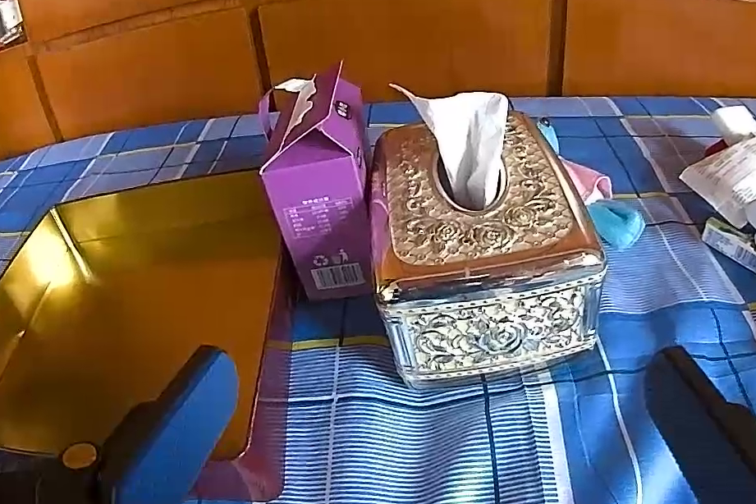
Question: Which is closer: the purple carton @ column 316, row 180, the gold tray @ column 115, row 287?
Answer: The purple carton, by the look of it.

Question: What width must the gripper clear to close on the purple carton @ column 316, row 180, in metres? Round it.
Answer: Probably around 0.06 m.

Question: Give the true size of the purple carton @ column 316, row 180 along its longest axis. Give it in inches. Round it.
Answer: 6 in or so.

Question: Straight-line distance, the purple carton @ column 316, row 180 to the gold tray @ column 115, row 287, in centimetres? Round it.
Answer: Looks like 24 cm.

